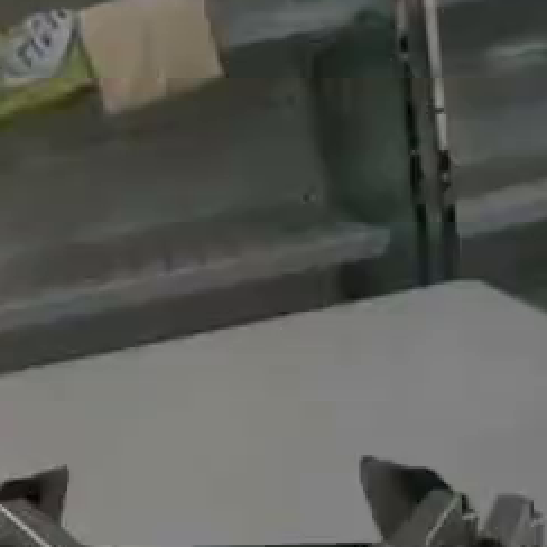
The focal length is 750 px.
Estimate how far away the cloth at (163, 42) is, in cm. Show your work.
Actual span: about 18.4 cm
Edge pixels: (93, 63), (212, 29)
Apparent span = sqrt((212 - 93)^2 + (63 - 29)^2) = 124 px
Depth = focal length * actual span / apparent span = 750 * 18.4 / 124 = 111.3 cm
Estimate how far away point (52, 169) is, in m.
1.504
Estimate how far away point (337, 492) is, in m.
0.376
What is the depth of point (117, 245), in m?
1.463
